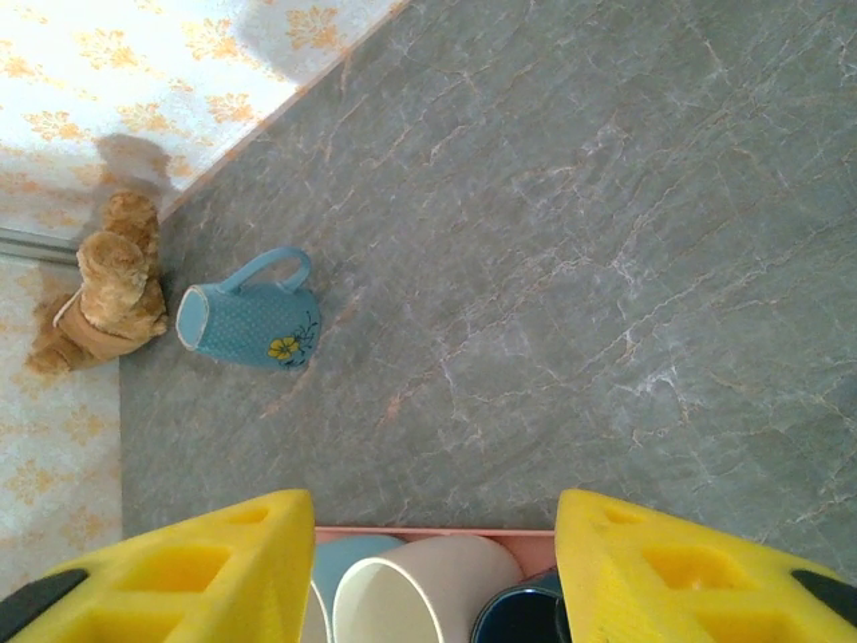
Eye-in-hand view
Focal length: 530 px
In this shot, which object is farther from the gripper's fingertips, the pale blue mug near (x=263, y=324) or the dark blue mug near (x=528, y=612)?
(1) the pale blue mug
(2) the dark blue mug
(1)
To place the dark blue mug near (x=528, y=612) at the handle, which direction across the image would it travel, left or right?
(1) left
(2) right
(1)
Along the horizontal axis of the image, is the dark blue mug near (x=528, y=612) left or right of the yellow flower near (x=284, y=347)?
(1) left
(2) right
(2)
